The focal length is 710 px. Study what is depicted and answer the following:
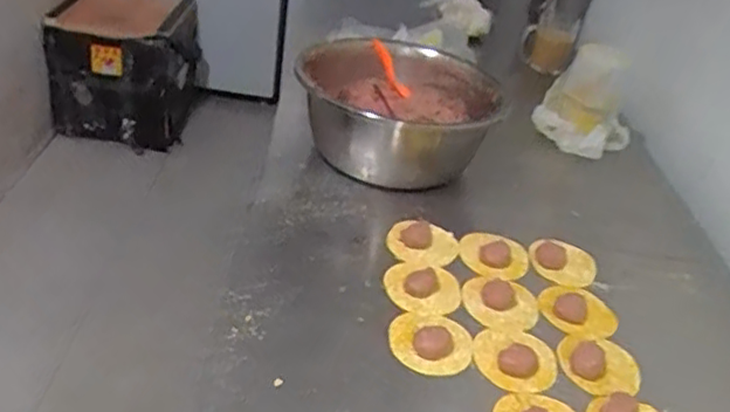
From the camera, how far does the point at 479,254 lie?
0.82m

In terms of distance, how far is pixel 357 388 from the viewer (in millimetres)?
638

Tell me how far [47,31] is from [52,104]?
0.24 meters

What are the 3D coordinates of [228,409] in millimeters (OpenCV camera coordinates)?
(-114, 170, 591)

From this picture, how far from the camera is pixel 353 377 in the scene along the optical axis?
647mm

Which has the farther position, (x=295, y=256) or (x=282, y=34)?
(x=282, y=34)

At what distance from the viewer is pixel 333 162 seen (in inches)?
37.13

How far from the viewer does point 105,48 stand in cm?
215.7

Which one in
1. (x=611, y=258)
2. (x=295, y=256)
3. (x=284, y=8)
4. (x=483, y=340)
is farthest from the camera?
(x=284, y=8)

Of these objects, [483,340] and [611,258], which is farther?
[611,258]

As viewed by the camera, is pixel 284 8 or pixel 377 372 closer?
pixel 377 372

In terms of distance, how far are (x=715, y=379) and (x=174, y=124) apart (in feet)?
6.52

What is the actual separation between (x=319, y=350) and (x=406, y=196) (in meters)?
0.29

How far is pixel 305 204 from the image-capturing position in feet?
2.84

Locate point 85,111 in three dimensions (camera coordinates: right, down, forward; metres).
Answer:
(-0.915, -0.309, 2.312)

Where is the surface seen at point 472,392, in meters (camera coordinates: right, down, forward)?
(0.098, 0.170, 0.644)

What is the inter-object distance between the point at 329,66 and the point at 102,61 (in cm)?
132.8

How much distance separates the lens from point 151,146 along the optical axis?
7.801 feet

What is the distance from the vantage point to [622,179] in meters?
1.02

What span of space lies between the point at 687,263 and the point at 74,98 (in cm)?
201.2

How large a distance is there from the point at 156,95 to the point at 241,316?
1.82m

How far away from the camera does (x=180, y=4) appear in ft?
8.59

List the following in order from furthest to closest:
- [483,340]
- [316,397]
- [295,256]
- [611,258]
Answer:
[611,258], [295,256], [483,340], [316,397]
